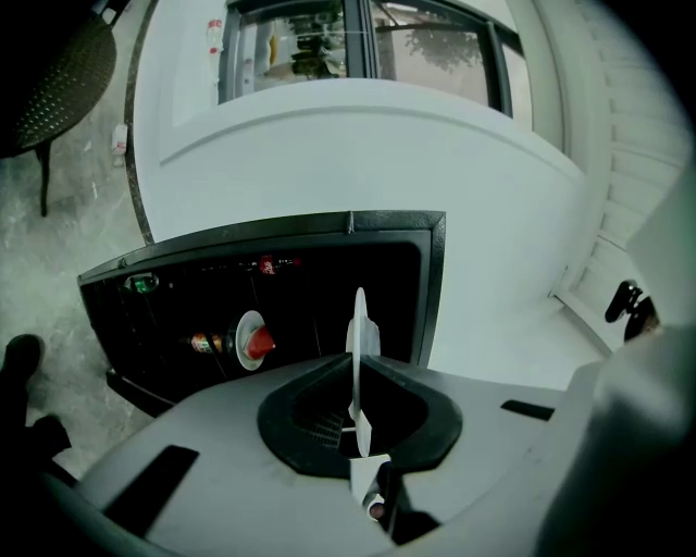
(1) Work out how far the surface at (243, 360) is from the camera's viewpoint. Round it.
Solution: About 32 cm.
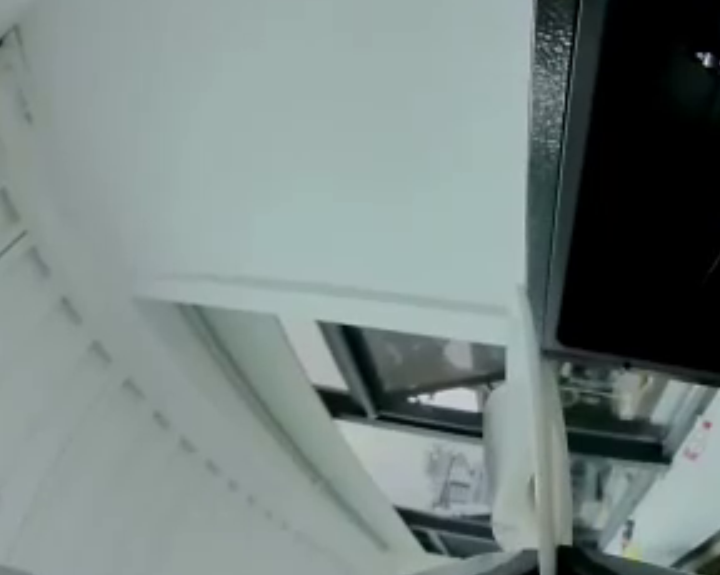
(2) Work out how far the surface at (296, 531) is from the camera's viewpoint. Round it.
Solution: About 300 cm.
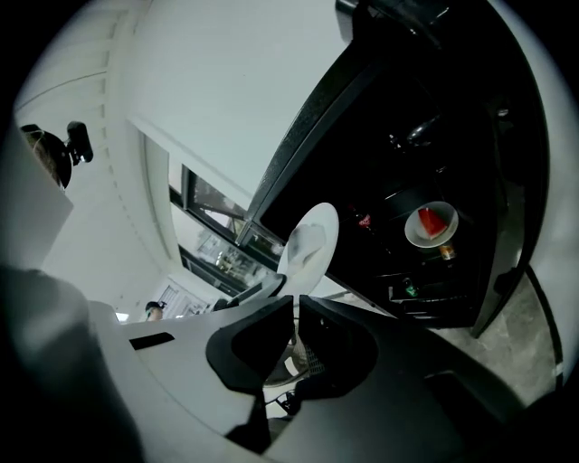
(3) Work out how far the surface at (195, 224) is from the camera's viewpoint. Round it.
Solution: About 159 cm.
